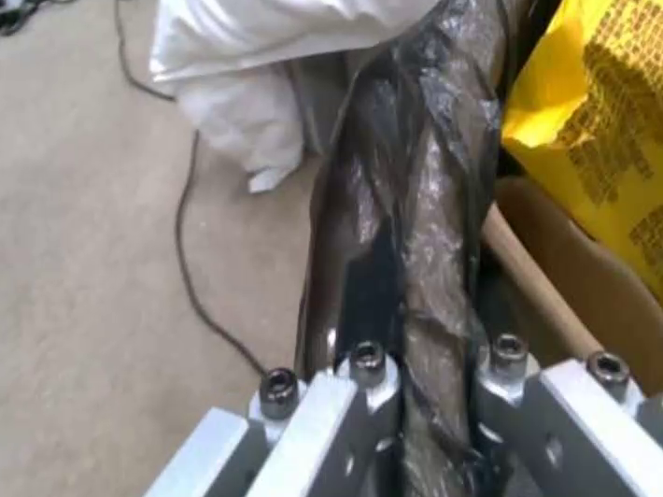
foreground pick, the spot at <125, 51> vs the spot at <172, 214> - the spot at <172, 214>
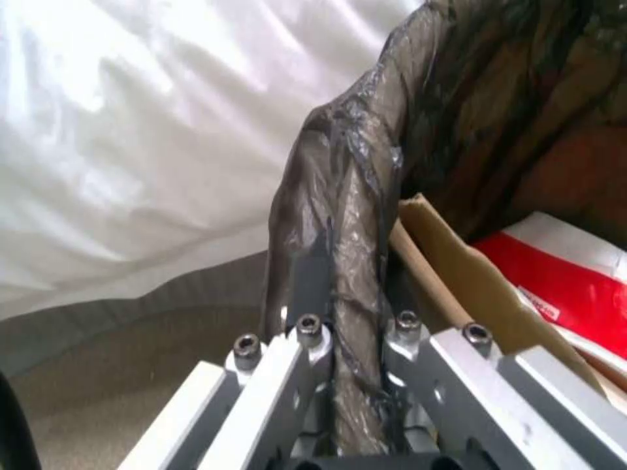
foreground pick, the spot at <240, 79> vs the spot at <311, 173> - the spot at <311, 173>
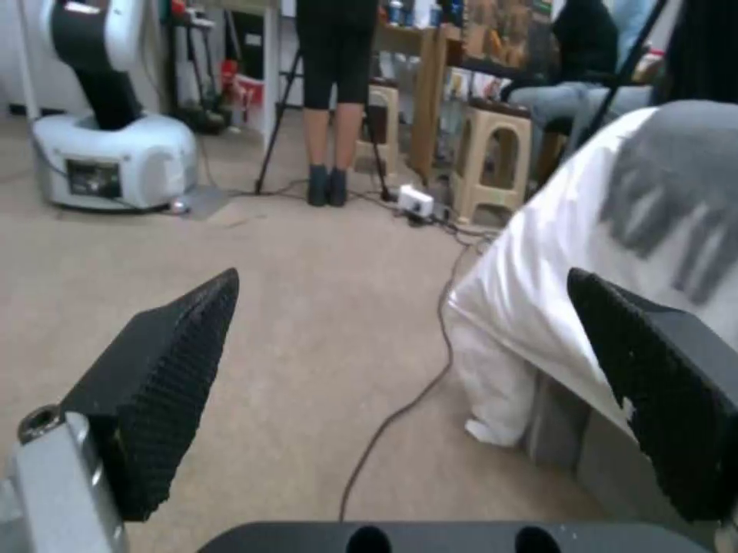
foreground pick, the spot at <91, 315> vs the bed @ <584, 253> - the bed @ <584, 253>
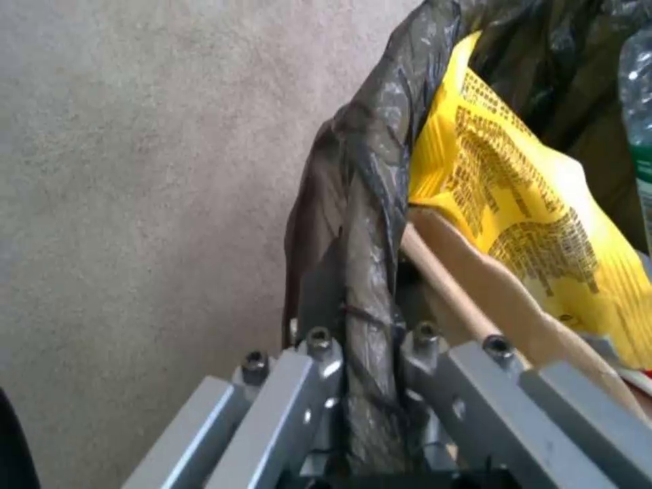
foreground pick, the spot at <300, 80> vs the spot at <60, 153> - the spot at <60, 153>
